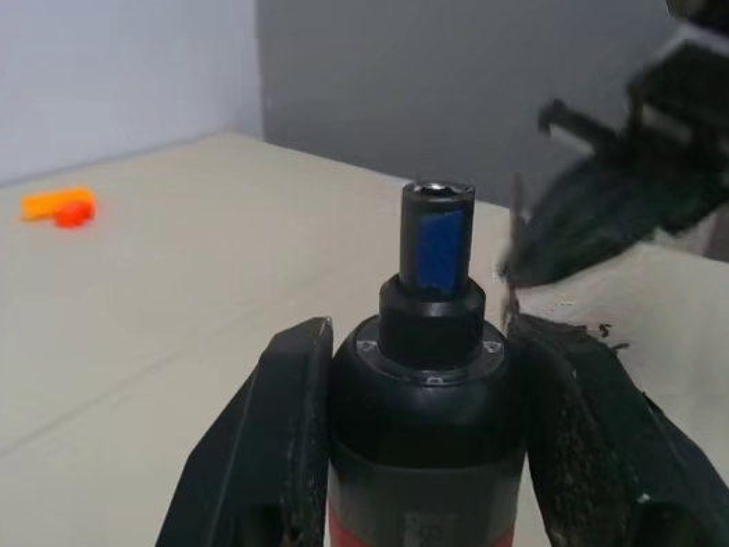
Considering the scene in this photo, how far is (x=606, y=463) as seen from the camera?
6.1 centimetres

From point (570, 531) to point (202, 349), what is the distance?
31.4 cm

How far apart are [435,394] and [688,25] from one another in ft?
0.538

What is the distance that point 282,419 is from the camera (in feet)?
0.220

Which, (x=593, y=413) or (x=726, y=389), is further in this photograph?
(x=726, y=389)

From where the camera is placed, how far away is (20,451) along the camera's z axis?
271 mm

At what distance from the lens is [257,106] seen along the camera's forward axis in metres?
0.888

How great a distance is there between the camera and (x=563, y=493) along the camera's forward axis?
0.234 feet

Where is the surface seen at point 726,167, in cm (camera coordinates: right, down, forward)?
(12.0, -3.5, 17.7)

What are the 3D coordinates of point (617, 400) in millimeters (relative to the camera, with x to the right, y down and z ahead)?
(31, 16, 66)

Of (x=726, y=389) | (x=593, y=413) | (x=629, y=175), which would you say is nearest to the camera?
(x=593, y=413)

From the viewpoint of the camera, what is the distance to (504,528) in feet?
0.293

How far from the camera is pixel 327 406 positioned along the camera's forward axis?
8.4 cm

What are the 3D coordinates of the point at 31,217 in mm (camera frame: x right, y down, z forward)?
(-333, -56, 550)

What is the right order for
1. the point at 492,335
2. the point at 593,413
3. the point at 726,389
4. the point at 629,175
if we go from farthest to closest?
the point at 726,389
the point at 629,175
the point at 492,335
the point at 593,413

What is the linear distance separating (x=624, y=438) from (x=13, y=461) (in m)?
0.295

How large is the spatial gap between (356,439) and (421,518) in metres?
0.016

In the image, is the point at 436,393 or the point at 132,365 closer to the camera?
the point at 436,393

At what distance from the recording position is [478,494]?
0.265 ft

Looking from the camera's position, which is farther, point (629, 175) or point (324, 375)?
point (629, 175)

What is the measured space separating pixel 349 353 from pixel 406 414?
1.4cm

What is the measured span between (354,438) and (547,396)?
29 mm

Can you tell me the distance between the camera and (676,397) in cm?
31.5
